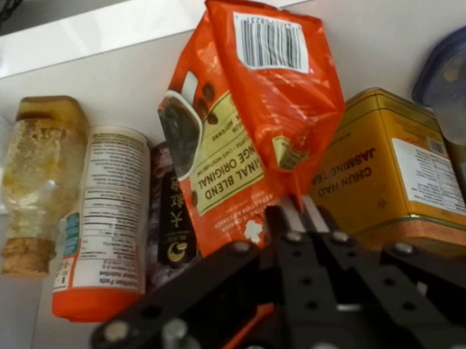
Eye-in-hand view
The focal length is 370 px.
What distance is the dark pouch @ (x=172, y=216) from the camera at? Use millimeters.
It's about 280 mm away.

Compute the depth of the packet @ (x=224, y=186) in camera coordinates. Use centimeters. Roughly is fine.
Roughly 18 cm from the viewpoint.

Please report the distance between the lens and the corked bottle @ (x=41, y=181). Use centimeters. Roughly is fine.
About 23 cm.

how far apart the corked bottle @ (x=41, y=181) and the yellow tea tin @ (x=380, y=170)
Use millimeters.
Straight line: 219 mm.

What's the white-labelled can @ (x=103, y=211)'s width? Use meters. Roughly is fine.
Roughly 0.06 m.

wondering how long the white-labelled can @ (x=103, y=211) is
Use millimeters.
141 mm, roughly.

